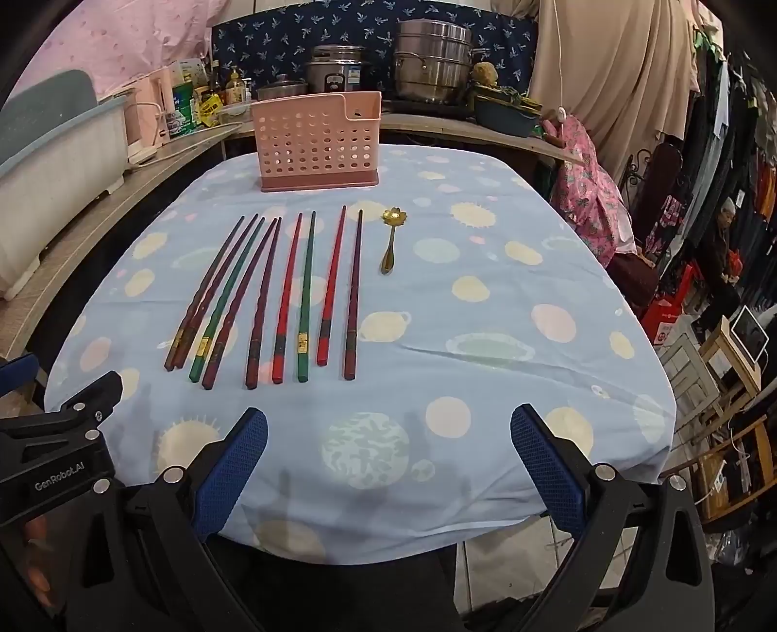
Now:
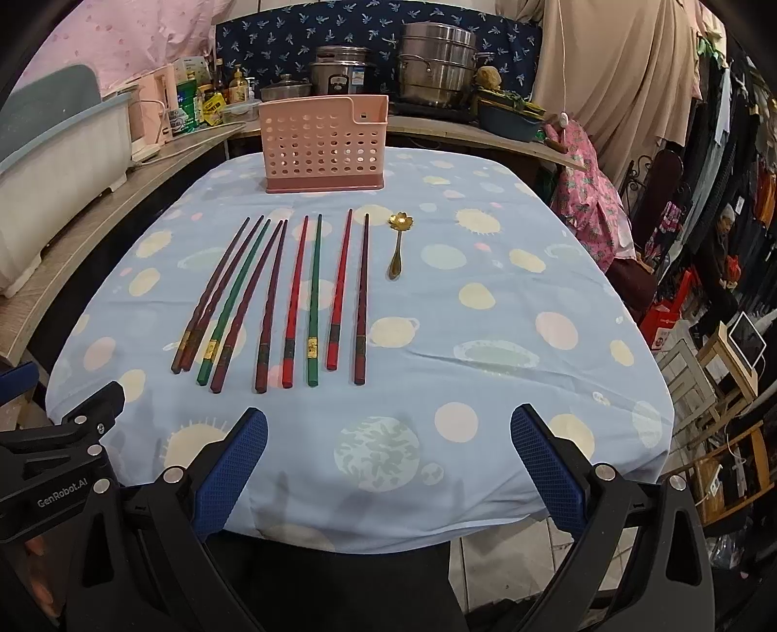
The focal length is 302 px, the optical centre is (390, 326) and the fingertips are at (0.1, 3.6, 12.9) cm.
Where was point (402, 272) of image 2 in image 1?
[394, 267]
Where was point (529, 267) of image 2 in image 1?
[525, 260]
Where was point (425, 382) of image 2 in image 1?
[416, 377]
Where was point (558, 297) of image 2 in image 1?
[555, 289]
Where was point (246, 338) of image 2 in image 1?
[238, 335]
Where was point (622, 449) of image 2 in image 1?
[623, 443]
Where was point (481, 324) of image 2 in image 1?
[475, 317]
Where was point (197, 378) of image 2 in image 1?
[190, 375]
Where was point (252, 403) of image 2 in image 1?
[249, 402]
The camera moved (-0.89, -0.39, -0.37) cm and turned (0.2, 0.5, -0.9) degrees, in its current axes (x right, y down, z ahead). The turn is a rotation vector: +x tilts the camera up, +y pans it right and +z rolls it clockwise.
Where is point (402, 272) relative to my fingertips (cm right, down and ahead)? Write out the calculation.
Same point in image 1: (394, 267)
Lens distortion: too large to triangulate
Depth by eye ≈ 29.2 cm
Right of the camera = (x − centre x) × depth ÷ focal length = (402 − 390) × 29.2 ÷ 302 = 1.2 cm
Down from the camera = (y − centre y) × depth ÷ focal length = (272 − 326) × 29.2 ÷ 302 = -5.2 cm
Offset = (right, down, depth) − fingertips = (1.2, -5.2, 29.2) − (0.1, 3.6, 12.9) = (1.1, -8.8, 16.3) cm
Would closing now pinch that exact spot? no
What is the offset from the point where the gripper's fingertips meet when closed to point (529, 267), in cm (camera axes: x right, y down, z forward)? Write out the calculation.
Same point in image 1: (525, 260)
Lens distortion: small
With the camera's turn undone = (525, 260) rotated by (-0.2, -0.5, 0.9) degrees = (523, 263)
Parallax in x = 523 − 529 = -6 px, too small to triangulate
Depth by eye ≈ 31.7 cm
Right of the camera ≈ 16.0 cm
Down from the camera ≈ -6.8 cm
Offset = (right, down, depth) − fingertips = (16.0, -6.8, 31.7) − (0.1, 3.6, 12.9) = (15.9, -10.4, 18.8) cm
Would closing now pinch that exact spot? no
